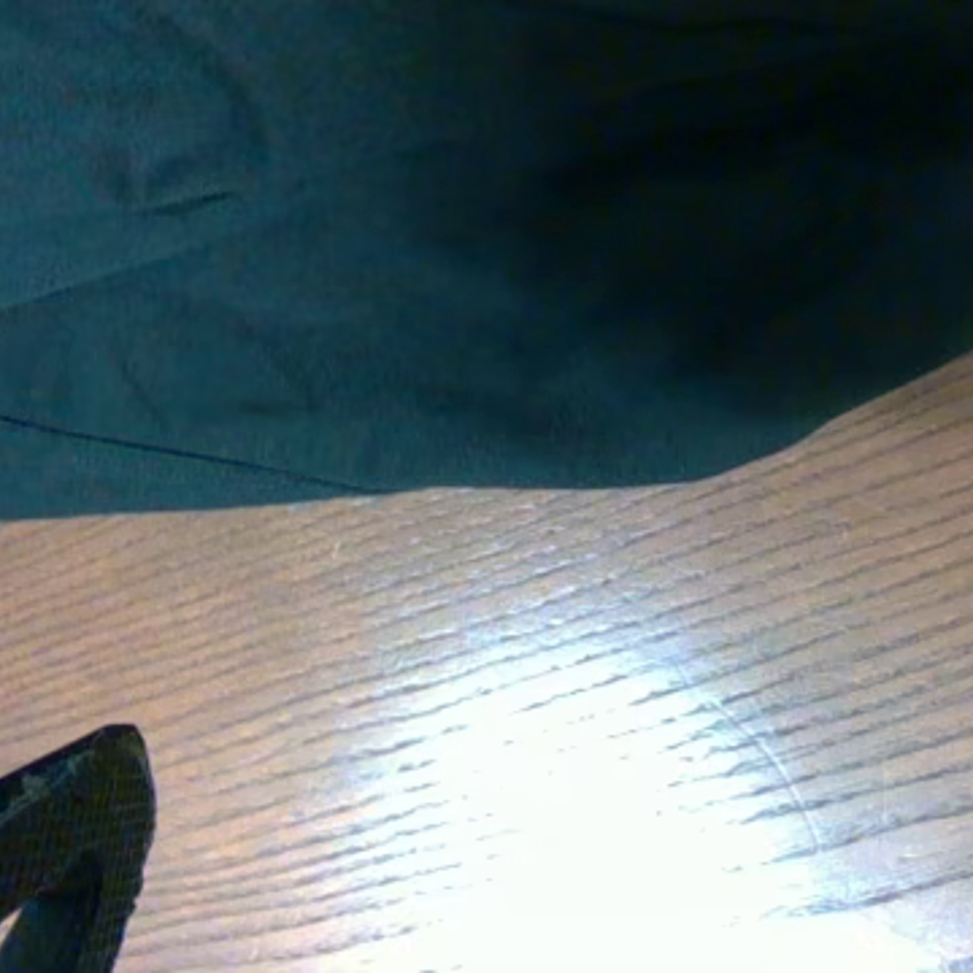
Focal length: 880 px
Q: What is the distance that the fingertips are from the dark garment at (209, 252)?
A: About 15.4 cm
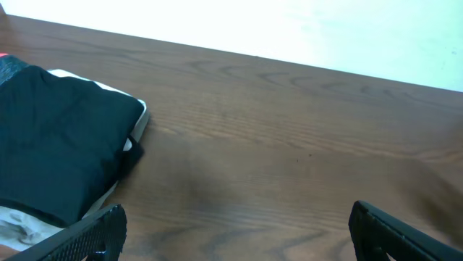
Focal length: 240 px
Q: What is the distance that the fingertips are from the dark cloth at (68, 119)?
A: About 30.7 cm
